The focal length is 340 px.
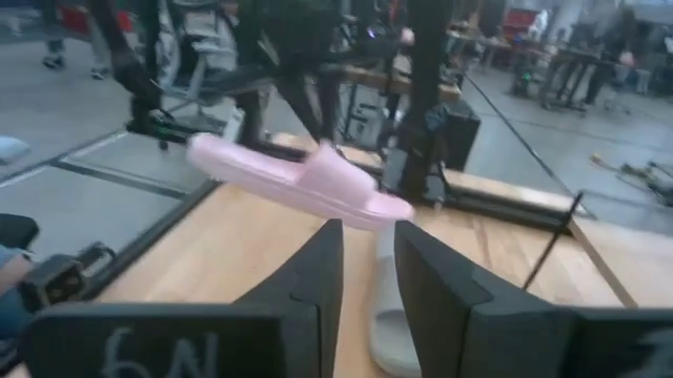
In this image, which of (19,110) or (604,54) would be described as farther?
(604,54)

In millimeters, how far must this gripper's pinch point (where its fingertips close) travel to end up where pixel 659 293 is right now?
349

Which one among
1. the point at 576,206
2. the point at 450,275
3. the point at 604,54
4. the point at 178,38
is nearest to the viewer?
the point at 450,275

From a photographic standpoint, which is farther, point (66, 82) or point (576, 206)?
point (66, 82)

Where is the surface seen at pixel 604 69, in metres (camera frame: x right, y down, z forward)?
(3.553, -1.531, 4.418)

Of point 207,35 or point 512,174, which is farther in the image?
point 512,174

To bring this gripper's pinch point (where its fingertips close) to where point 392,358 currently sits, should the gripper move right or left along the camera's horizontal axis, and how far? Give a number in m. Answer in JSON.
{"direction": "right", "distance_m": 0.048}

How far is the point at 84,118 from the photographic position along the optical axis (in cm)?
272.1

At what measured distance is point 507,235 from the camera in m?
0.62

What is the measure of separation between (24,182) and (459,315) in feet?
8.45

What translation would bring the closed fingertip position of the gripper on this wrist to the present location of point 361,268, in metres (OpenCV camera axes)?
(0.028, 0.100, 0.380)

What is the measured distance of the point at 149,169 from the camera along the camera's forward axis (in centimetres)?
223.0

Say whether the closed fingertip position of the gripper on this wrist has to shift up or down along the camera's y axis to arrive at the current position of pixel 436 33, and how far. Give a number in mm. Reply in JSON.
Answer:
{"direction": "up", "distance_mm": 252}

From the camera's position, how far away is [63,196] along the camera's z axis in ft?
6.06

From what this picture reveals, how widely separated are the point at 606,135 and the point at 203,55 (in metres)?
4.65

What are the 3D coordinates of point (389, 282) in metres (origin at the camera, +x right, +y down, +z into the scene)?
(0.064, 0.114, 0.396)

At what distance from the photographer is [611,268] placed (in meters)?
0.33

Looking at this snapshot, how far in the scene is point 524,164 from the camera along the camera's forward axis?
3.14 meters

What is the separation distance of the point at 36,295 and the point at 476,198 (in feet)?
2.28

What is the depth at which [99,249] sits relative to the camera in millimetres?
396

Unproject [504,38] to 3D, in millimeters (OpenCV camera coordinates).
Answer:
(2254, -1965, 4469)

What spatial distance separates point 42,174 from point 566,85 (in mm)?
5716

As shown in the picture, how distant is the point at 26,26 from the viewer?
10.445 feet

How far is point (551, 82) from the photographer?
460.9 centimetres

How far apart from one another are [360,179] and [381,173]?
0.39 metres

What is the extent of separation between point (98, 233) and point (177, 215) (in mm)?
1441

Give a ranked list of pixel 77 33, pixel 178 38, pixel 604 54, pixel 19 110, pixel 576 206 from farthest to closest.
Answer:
pixel 604 54, pixel 77 33, pixel 19 110, pixel 178 38, pixel 576 206
